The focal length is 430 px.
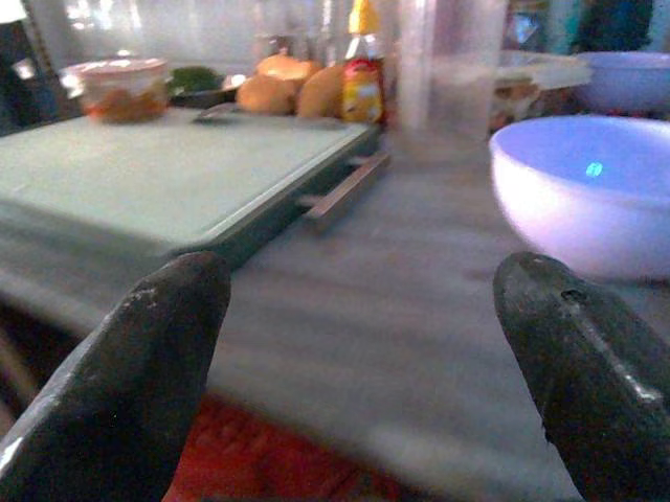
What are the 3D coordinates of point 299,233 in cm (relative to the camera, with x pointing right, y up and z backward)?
(-2.7, 1.0, -27.9)

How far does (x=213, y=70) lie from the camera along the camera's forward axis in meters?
0.61

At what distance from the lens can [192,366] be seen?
0.252ft

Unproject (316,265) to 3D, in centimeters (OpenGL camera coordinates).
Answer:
(-1.4, -0.9, -24.7)

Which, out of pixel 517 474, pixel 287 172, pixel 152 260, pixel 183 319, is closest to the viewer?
pixel 183 319

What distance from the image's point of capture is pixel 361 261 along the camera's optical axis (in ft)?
0.81

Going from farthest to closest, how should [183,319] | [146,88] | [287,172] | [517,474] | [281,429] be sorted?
[146,88]
[287,172]
[281,429]
[517,474]
[183,319]

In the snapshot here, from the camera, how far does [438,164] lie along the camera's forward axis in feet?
1.25

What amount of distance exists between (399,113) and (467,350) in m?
0.29

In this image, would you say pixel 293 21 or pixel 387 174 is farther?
pixel 293 21

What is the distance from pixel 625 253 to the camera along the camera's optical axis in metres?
0.19

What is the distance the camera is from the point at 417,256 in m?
0.25

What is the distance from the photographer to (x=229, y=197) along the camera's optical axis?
0.28m

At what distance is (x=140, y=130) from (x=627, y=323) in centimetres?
48.2

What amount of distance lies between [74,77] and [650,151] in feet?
1.72

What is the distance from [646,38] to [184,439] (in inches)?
28.23

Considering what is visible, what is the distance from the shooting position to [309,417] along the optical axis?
16.2 centimetres

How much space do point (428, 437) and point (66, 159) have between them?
0.38 meters

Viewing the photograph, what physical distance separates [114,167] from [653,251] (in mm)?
367

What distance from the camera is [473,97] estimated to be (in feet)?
1.23

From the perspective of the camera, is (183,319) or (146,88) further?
(146,88)

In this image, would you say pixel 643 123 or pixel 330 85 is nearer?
pixel 643 123

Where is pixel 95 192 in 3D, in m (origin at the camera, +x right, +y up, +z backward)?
(-0.174, 0.040, -0.298)
